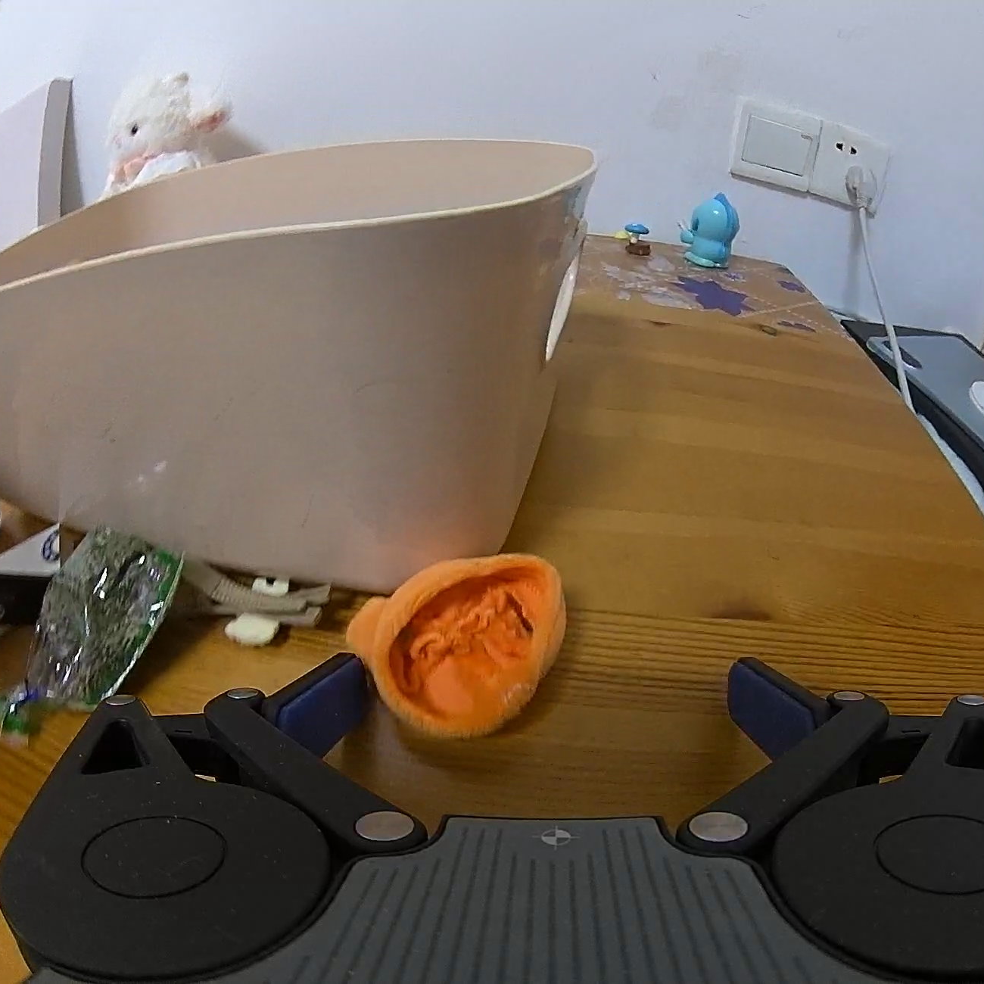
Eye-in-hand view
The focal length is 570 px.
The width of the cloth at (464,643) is 53 mm.
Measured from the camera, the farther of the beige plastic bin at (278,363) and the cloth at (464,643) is the cloth.
